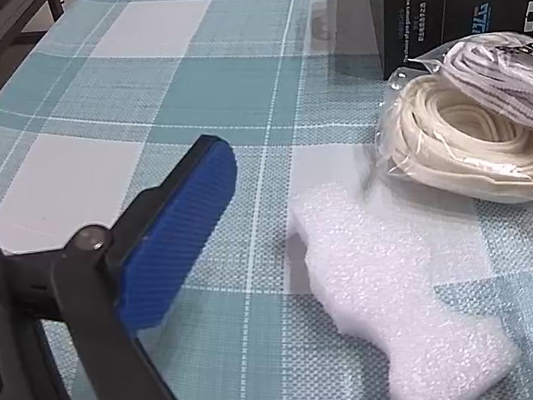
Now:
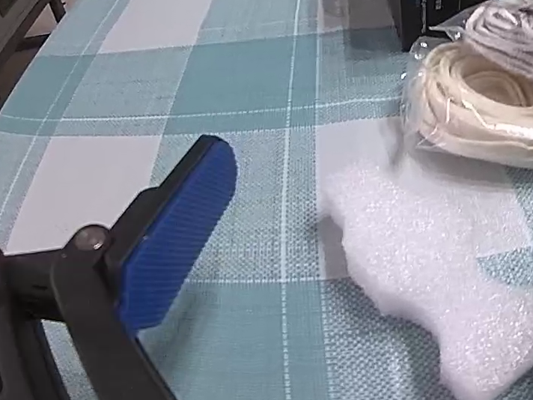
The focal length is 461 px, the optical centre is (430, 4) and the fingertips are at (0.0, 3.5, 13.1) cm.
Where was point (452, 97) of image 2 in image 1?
[425, 129]
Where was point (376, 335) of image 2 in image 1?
[332, 351]
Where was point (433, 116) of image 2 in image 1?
[405, 145]
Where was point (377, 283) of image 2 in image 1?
[334, 302]
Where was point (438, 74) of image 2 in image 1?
[413, 105]
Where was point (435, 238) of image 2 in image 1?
[393, 263]
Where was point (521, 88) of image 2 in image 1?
[494, 124]
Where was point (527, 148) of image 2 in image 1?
[494, 183]
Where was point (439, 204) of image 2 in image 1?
[402, 231]
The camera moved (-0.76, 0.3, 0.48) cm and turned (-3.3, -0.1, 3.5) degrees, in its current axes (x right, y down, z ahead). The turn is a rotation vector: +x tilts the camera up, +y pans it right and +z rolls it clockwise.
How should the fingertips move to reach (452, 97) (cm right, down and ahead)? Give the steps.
Same point in image 1: (425, 129)
Lens distortion: small
With the camera's turn undone = (425, 129) rotated by (3.3, 0.1, -3.5) degrees = (433, 101)
Parallax in x = 433 - 452 = -19 px
Pixels from centre = 433 - 430 = 3 px
Depth = (focal length × move right - pixels from centre × move ahead) / parallax = (461 × (-0.76) - 3 × 0.48) / (-19) = (-350.36 - 1.44) / (-19) = -351.8 / (-19) = 18.5 cm
Right of the camera = (x - centre x) × depth / focal length = (452 - 430) × 18.5 / 461 = 0.9 cm
Down from the camera = (y - centre y) × depth / focal length = (97 - 4) × 18.5 / 461 = 3.7 cm
Offset = (right, down, depth) - fingertips = (0.9, 3.7, 18.5) - (0.0, 3.5, 13.1) = (0.9, 0.2, 5.4) cm
Between the fingers? no
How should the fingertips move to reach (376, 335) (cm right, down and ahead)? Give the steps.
Same point in image 1: (332, 351)
Lens distortion: too large to triangulate
Depth by eye ≈ 11.5 cm
Right of the camera ≈ -1.7 cm
Down from the camera ≈ 10.2 cm
Offset = (right, down, depth) - fingertips = (-1.7, 10.2, 11.5) - (0.0, 3.5, 13.1) = (-1.7, 6.7, -1.6) cm
Between the fingers? no
